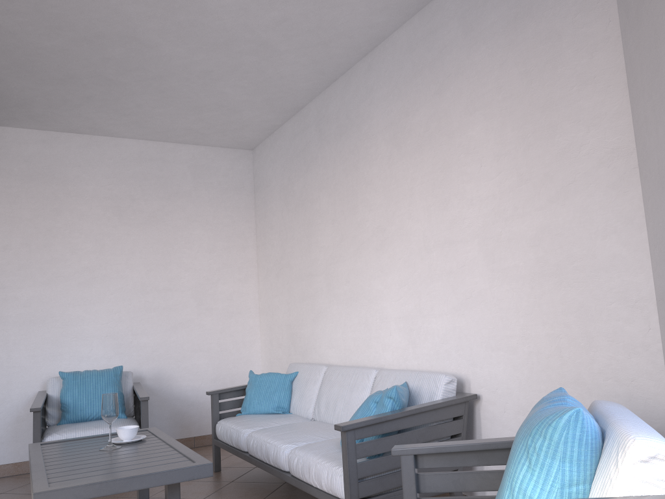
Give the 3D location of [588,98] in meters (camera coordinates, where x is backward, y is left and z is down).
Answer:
(-2.44, -1.09, -0.64)

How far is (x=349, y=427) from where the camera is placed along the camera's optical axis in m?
2.59

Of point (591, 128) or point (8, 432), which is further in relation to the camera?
point (8, 432)

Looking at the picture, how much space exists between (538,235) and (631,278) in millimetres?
501

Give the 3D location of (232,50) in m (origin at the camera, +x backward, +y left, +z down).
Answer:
(-3.84, 0.67, -1.33)

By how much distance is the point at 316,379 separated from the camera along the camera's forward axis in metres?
4.16

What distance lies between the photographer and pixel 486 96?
2.98 m

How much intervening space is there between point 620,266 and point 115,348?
13.9 ft

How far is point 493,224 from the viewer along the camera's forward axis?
293 centimetres

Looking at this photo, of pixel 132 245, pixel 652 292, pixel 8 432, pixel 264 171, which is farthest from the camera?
pixel 264 171

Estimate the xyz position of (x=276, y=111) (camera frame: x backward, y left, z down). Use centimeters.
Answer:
(-497, 48, -119)

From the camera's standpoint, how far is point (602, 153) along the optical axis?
239 cm

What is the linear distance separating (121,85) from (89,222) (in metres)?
1.45

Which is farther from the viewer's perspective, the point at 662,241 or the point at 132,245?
the point at 132,245

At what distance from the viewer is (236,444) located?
390 cm

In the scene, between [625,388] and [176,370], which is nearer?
[625,388]

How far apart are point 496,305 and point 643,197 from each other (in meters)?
0.92

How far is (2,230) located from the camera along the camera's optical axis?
483cm

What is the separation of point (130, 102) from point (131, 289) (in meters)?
1.69

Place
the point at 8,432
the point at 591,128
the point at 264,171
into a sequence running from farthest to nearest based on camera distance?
the point at 264,171, the point at 8,432, the point at 591,128

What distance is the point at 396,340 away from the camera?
368 cm

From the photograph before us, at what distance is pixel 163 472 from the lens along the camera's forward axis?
2452 mm

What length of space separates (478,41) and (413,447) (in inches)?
83.2
